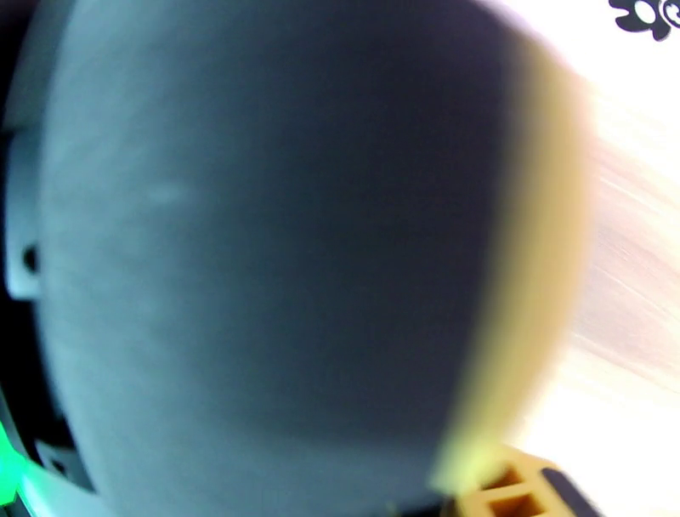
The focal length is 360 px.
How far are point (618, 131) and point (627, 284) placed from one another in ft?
0.77

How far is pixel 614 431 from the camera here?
0.27 metres

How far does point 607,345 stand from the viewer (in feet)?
0.99

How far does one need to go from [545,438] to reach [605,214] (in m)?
0.27

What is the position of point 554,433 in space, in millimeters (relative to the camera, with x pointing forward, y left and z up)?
(289, -209, -170)

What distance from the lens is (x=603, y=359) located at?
30.0 cm

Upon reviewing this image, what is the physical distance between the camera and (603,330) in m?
0.31

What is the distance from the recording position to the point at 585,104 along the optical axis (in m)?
0.40

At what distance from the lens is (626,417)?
10.66 inches

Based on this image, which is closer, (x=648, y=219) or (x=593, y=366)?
(x=593, y=366)

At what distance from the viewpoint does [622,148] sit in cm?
36.4

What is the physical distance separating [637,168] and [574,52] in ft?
0.68

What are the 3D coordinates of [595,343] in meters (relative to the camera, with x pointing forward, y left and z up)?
(0.308, -0.262, -0.081)

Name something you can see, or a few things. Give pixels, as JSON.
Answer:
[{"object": "blurred dark mass", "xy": [254, 255]}]

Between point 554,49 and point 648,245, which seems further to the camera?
point 554,49

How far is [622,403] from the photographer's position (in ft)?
0.91

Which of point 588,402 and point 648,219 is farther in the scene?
point 648,219

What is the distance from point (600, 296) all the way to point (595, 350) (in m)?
0.06
